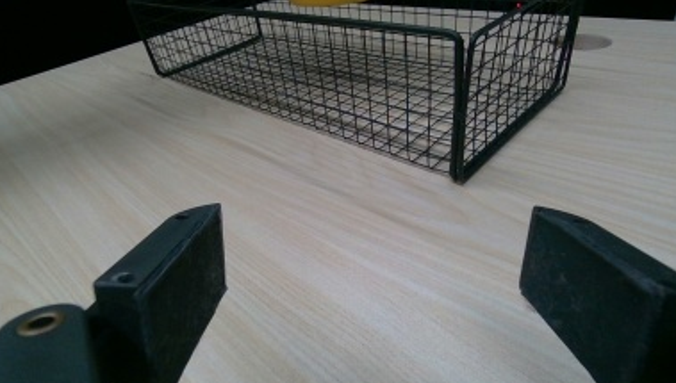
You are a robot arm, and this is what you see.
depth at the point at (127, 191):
0.248 m.
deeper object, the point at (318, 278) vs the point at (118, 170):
The point at (118, 170).
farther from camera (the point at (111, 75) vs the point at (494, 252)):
The point at (111, 75).
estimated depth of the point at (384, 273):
0.168 m.
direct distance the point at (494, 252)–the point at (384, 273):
0.050 m.
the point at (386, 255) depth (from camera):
0.176 m.
